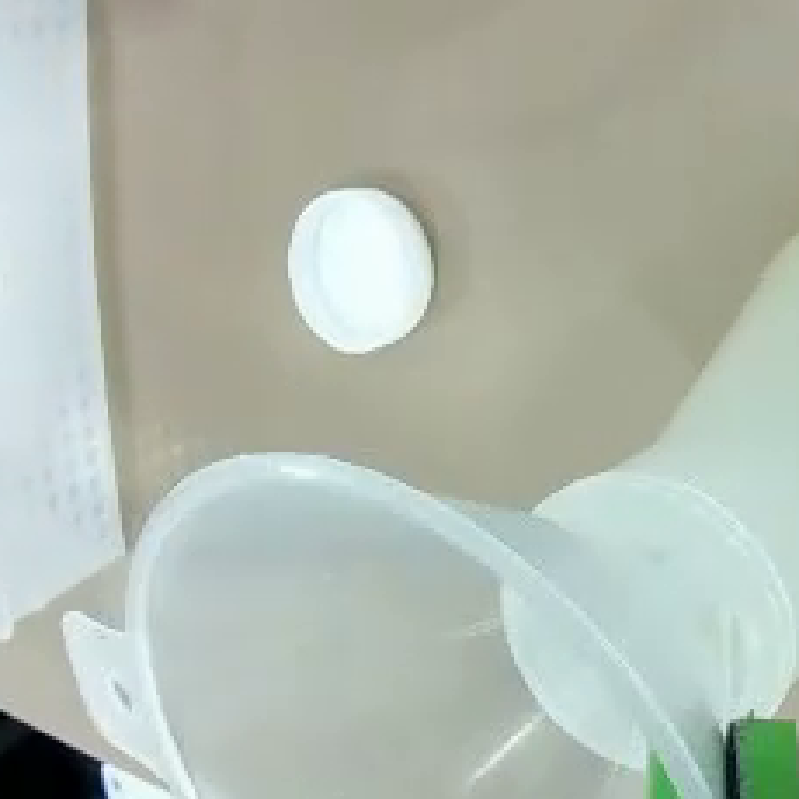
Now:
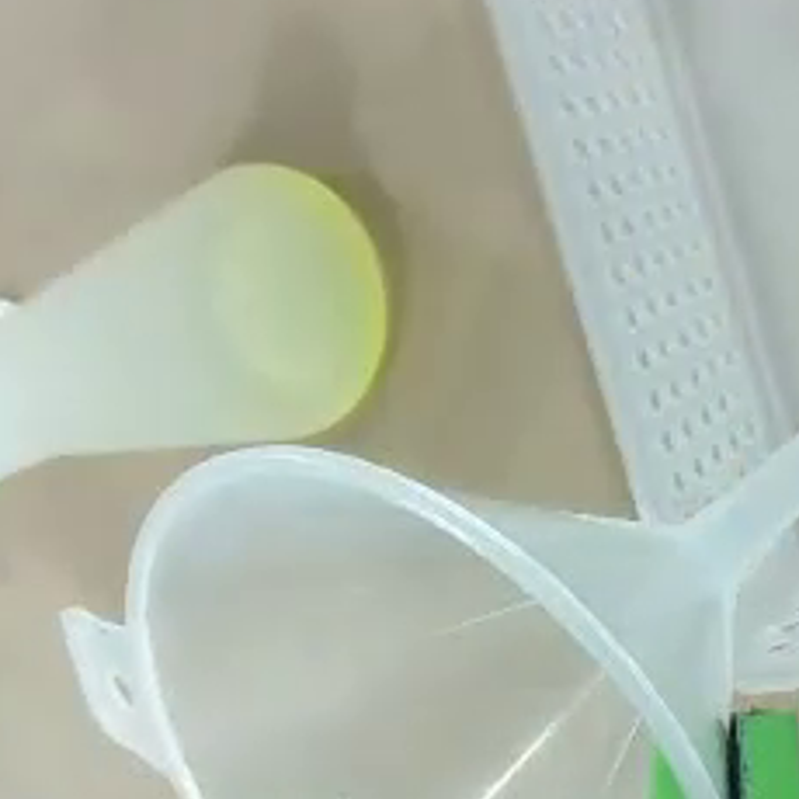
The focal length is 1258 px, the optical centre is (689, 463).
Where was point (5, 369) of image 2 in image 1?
[790, 570]
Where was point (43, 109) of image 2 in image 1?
out of view
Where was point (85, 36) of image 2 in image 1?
out of view
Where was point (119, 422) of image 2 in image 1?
out of view
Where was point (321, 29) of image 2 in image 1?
out of view
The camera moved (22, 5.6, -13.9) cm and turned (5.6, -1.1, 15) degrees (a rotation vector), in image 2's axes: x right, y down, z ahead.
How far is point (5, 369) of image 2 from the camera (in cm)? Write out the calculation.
Same point in image 1: (790, 570)
Lens distortion: too large to triangulate
Depth ~ 32.3 cm
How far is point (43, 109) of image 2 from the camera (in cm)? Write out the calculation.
Same point in image 1: out of view, so can't triangulate
Depth ~ 49.9 cm
